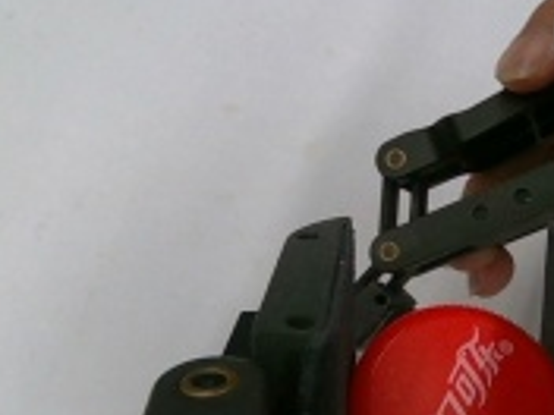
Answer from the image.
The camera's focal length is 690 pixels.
Depth-wise, the point at [209, 322] or the point at [231, 70]: which comes first?
Answer: the point at [209, 322]
Estimate depth: the point at [379, 111].
Answer: Approximately 12.9 inches.
Estimate depth: the point at [413, 29].
Answer: Depth: 13.8 inches.
